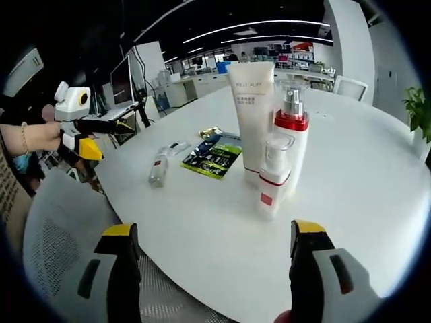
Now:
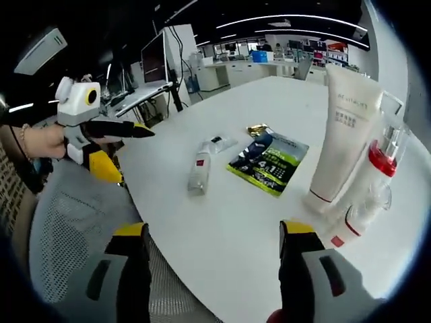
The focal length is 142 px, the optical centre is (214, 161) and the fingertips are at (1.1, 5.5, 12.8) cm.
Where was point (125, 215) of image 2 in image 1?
[105, 219]
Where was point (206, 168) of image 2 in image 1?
[162, 166]
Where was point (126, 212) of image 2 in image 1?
[106, 216]
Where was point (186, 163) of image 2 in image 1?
[149, 166]
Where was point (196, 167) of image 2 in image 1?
[154, 166]
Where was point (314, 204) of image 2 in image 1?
[254, 180]
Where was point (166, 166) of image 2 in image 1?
[134, 171]
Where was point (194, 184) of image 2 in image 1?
[151, 178]
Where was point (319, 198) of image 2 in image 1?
[253, 172]
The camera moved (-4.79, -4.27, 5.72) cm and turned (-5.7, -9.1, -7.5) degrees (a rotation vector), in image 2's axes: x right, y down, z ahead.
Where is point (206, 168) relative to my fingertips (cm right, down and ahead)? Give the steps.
In image 1: (162, 166)
Lens distortion: small
With the camera's turn undone = (162, 166) rotated by (5.7, 9.1, 7.5) degrees = (187, 147)
Disparity in y = 147 - 168 = -21 px
Pixels from centre = 147 - 161 = -14 px
Depth = (focal length * move down - pixels from centre * move ahead) / disparity = (142 * (-4.27) - (-14) * 5.72) / (-21) = (-606.34 - (-80.08)) / (-21) = -526.26 / (-21) = 25.1 cm
Right of the camera = (x - centre x) * depth / focal length = (206 - 214) * 25.1 / 142 = -1.4 cm
Down from the camera = (y - centre y) * depth / focal length = (168 - 161) * 25.1 / 142 = 1.2 cm
From the fingertips = (right, down, depth) - fingertips = (-1.4, 1.2, 25.1) - (1.1, 5.5, 12.8) = (-2.5, -4.3, 12.3) cm
Between the fingers? no
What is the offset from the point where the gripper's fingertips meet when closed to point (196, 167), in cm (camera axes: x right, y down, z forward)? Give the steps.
In image 1: (154, 166)
Lens distortion: small
With the camera's turn undone = (154, 166) rotated by (5.7, 9.1, 7.5) degrees = (180, 146)
Disparity in y = 146 - 167 = -21 px
Pixels from centre = 146 - 161 = -15 px
Depth = (focal length * move down - pixels from centre * move ahead) / disparity = (142 * (-4.27) - (-15) * 5.72) / (-21) = (-606.34 - (-85.8)) / (-21) = -520.54 / (-21) = 24.8 cm
Right of the camera: about -3.1 cm
Down from the camera: about 1.2 cm
From the fingertips = (right, down, depth) - fingertips = (-3.1, 1.2, 24.8) - (1.1, 5.5, 12.8) = (-4.2, -4.3, 12.0) cm
Between the fingers? no
